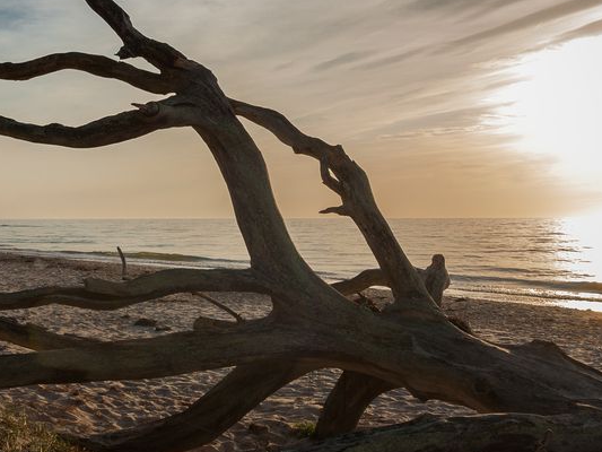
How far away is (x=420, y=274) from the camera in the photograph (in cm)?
547

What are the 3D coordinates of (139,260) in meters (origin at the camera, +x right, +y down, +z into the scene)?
(-9.45, 2.03, 34.82)

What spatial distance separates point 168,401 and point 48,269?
62.0 ft

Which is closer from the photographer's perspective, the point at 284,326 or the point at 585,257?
the point at 284,326

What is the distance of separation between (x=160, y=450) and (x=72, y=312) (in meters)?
9.29

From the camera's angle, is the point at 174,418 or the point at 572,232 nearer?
the point at 174,418

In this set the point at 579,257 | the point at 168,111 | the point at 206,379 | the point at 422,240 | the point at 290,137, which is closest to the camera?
the point at 168,111

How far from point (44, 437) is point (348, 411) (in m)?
2.32

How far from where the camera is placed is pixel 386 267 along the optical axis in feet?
15.8

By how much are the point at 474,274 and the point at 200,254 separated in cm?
1816

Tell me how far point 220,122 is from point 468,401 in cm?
255

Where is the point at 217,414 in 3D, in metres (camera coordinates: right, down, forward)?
(-0.62, 1.39, 4.44)

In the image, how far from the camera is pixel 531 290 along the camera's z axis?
2384 centimetres

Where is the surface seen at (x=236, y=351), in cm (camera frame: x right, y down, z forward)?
(-42, 82, 392)

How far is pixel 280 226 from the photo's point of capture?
14.3 ft

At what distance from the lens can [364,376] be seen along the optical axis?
470 centimetres

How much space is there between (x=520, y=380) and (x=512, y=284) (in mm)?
23118

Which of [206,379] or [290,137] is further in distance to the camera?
[206,379]

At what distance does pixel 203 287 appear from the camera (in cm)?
381

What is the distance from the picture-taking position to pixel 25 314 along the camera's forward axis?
12.2m

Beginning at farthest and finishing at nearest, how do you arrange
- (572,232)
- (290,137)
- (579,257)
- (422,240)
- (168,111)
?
(572,232) > (422,240) > (579,257) > (290,137) > (168,111)

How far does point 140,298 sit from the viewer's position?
3.75m

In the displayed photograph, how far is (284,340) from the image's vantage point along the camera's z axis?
4.03 meters
